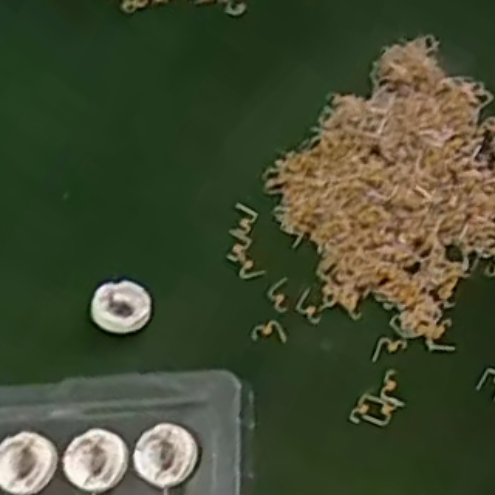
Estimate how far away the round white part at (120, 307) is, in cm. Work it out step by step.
Edges: (89, 308), (152, 308)
Actual span: about 2.7 cm
Span in the image = 152 - 89 = 63 px
Focal length: about 880 px
Depth = focal length * actual span / span in the image = 880 * 2.7 / 63 = 37.7 cm
